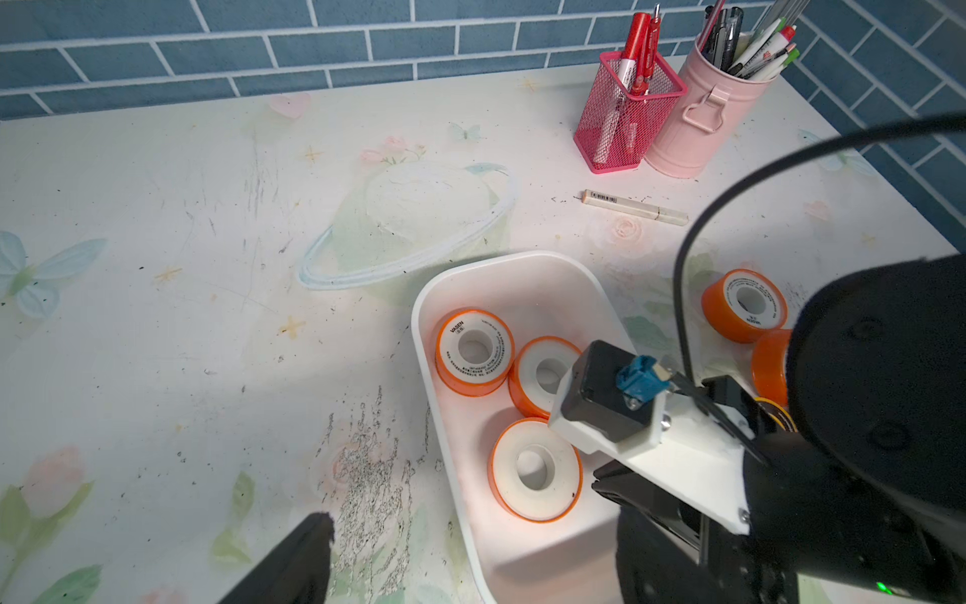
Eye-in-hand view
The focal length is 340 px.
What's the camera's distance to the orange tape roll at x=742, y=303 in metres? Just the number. 0.352
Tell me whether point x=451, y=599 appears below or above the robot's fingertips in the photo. below
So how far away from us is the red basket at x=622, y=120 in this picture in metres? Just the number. 0.391
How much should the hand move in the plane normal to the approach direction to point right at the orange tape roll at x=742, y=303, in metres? 0.282 right, then 0.055 down
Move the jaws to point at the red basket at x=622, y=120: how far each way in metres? 0.173 right, then 0.105 up
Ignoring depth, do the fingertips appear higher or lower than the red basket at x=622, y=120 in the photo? lower
